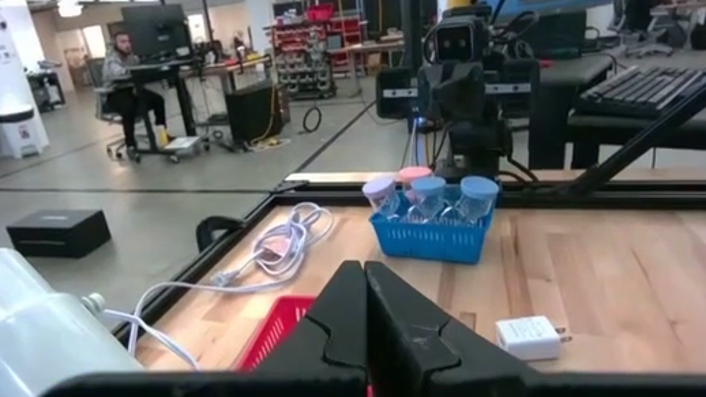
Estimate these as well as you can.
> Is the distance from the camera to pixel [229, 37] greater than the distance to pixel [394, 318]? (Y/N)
Y.
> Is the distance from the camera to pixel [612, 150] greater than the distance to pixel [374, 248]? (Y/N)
Y.
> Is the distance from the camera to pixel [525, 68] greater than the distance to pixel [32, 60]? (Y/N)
N.
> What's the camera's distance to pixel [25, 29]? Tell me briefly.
Roughly 469.8 centimeters from the viewpoint.
